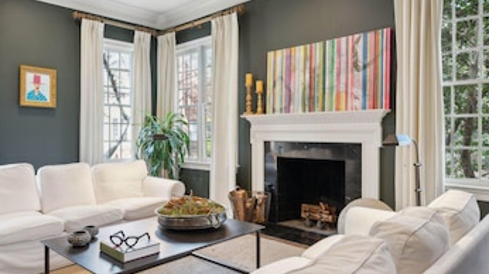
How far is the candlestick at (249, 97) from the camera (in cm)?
474.6
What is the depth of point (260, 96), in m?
4.656
